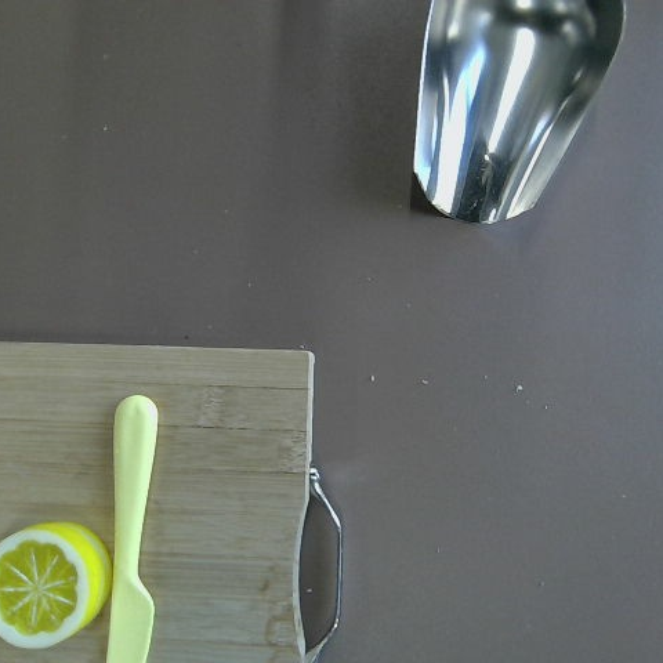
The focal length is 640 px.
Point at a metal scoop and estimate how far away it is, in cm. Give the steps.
Position in the image: (514, 69)
Edge pixels: (418, 101), (583, 114)
Size in the image = sqrt((583 - 418)**2 + (114 - 101)**2) = 166 px
Physical size ~ 8.6 cm
Distance from the camera = focal length * physical size / size in the image = 640 * 8.6 / 166 = 33.2 cm
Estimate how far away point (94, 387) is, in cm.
34.4
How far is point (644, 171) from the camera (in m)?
0.355
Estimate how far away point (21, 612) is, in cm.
31.9
